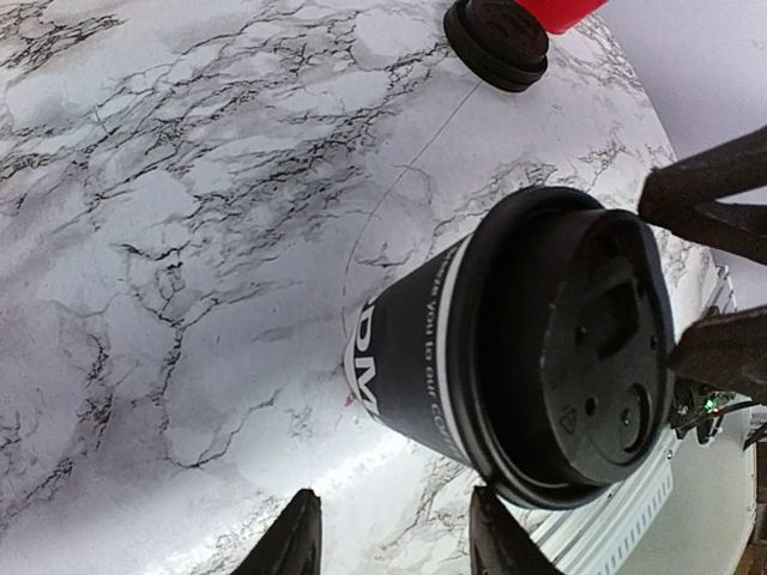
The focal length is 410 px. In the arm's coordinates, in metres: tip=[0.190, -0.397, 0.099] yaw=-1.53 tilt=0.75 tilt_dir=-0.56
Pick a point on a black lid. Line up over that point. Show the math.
Black lid: pixel (496, 36)
Spot straight below the gripper: (303, 444)
Offset right in the image ≈ 0.118 m
Offset up in the image ≈ 0.258 m
Image right, in the arm's axes = (cos(yaw), sin(yaw)) = (cos(-1.53), sin(-1.53)) = (0.041, -0.999)
Image up, in the arm's axes = (-sin(yaw), cos(yaw)) = (0.999, 0.041)
Move = offset right · image right + offset up · image up = 0.118 · (0.041, -0.999) + 0.258 · (0.999, 0.041) = (0.263, -0.107) m
Goal = tip + move = (0.190, -0.397) + (0.263, -0.107) = (0.453, -0.504) m
Length of the move = √(0.263² + (-0.107)²) = 0.284 m
Lined up before the move (within 0.02 m)? 0.284 ≥ 0.02, so no
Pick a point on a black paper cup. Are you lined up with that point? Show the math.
Black paper cup: pixel (440, 356)
Spot straight below the gripper: (303, 444)
Offset right in the image ≈ 0.006 m
Offset up in the image ≈ 0.039 m
Image right, in the arm's axes = (cos(yaw), sin(yaw)) = (cos(-1.53), sin(-1.53)) = (0.041, -0.999)
Image up, in the arm's axes = (-sin(yaw), cos(yaw)) = (0.999, 0.041)
Move = offset right · image right + offset up · image up = 0.006 · (0.041, -0.999) + 0.039 · (0.999, 0.041) = (0.039, -0.004) m
Goal = tip + move = (0.190, -0.397) + (0.039, -0.004) = (0.229, -0.401) m
Length of the move = √(0.039² + (-0.004)²) = 0.039 m
Lined up (within 0.02 m)? 0.039 ≥ 0.02, so no
